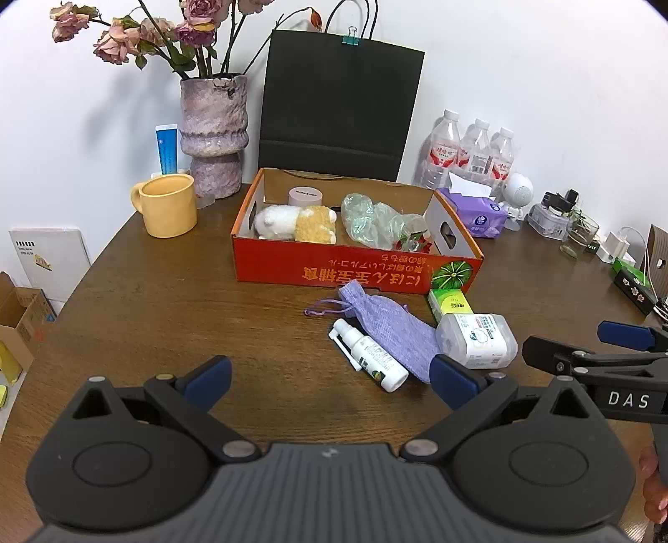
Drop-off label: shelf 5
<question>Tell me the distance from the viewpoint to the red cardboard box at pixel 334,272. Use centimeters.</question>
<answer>38.5cm</answer>
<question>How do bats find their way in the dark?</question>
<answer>Many bats make high-pitched calls and listen for the echoes.</answer>
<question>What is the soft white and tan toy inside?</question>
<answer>The toy is in the red cardboard box.</answer>
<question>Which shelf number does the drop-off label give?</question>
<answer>Shelf 5</answer>
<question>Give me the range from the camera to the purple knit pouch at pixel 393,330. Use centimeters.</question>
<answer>30.8cm</answer>
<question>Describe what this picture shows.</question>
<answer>A robot gripper faces a brown wooden table holding a red cardboard box, a yellow mug, a vase of flowers, a black paper bag, water bottles and other small items.</answer>
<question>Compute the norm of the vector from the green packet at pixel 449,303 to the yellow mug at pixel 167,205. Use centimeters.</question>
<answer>42.2cm</answer>
